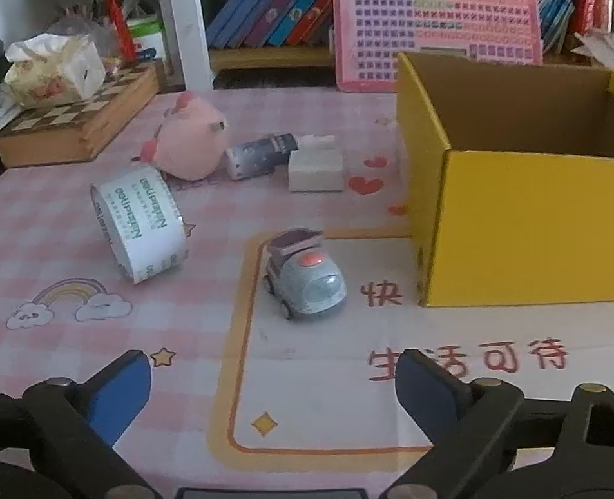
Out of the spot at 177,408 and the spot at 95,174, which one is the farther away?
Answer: spot at 95,174
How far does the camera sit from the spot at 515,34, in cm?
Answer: 62.0
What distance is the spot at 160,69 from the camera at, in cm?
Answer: 72.0
